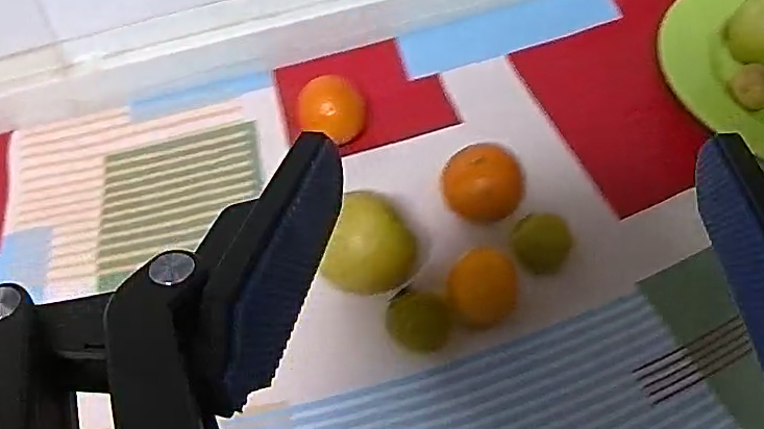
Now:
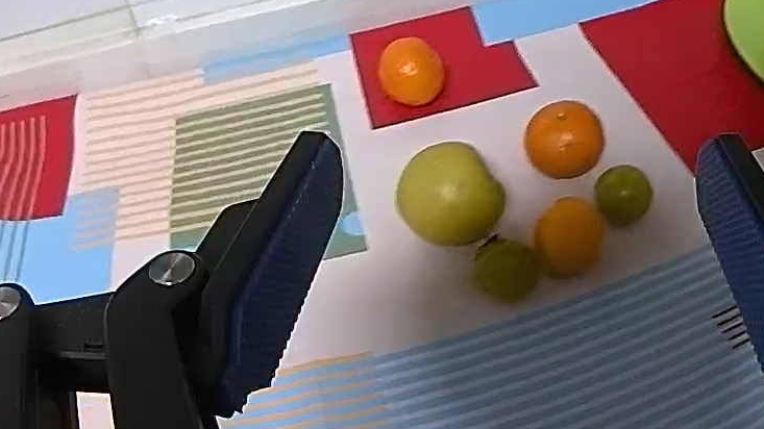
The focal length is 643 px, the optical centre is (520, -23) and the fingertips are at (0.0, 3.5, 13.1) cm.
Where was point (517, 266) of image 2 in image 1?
[429, 319]
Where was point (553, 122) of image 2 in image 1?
[469, 167]
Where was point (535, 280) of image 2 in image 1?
[448, 332]
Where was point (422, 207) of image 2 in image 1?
[334, 256]
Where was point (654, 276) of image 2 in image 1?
[577, 325]
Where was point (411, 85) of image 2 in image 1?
[329, 125]
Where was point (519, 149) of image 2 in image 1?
[436, 193]
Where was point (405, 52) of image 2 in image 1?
[325, 90]
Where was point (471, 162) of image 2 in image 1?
[380, 212]
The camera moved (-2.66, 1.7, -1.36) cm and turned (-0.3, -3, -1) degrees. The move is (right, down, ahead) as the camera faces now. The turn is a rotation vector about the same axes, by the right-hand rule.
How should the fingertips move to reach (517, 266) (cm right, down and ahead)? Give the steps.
In image 1: (429, 319)
Lens distortion: too large to triangulate
Estimated depth ≈ 25.8 cm
Right of the camera ≈ -0.1 cm
Down from the camera ≈ 12.5 cm
From the fingertips = (right, down, depth) - fingertips = (-0.1, 12.5, 25.8) - (0.0, 3.5, 13.1) = (-0.1, 9.0, 12.7) cm
Would the fingertips close on that exact spot? no
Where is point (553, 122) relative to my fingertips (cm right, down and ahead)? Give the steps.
In image 1: (469, 167)
Lens distortion: small
Without the rotation = (469, 167) rotated by (0.3, 3, 1) degrees = (500, 162)
Disparity in x = 500 - 553 = -53 px
Pixels from centre = 500 - 520 = -20 px
Depth = (focal length · move right - pixels from centre · move ahead) / disparity = (643 · (-2.66) - (-20) · (-1.36)) / (-53) = (-1710.38 - 27.2) / (-53) = -1737.58 / (-53) = 32.8 cm
Right of the camera = (x - centre x) · depth / focal length = (553 - 520) · 32.8 / 643 = 1.7 cm
Down from the camera = (y - centre y) · depth / focal length = (122 - (-23)) · 32.8 / 643 = 7.4 cm
From the fingertips = (right, down, depth) - fingertips = (1.7, 7.4, 32.8) - (0.0, 3.5, 13.1) = (1.7, 3.9, 19.7) cm
Would the fingertips close on that exact spot? no
